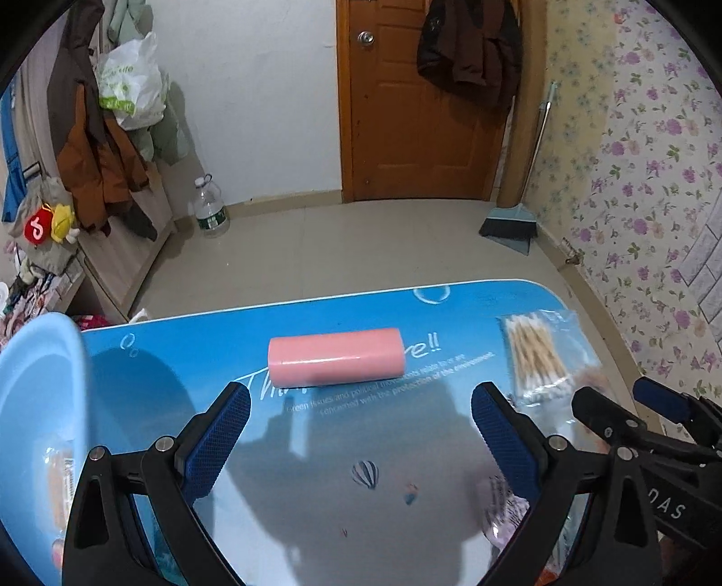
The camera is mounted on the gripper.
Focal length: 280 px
Input: What's the span of the pink cylinder along its longest direction? [centimetres] Tell me briefly.
Output: Estimated 8.6 cm.
Input: check: width of the pink cylinder < 1.4 cm? Answer yes or no.
Output: no
Input: Okay, the pink cylinder versus the broom: which one's closer to the camera? Tell me briefly.
Output: Pretty sure it's the pink cylinder.
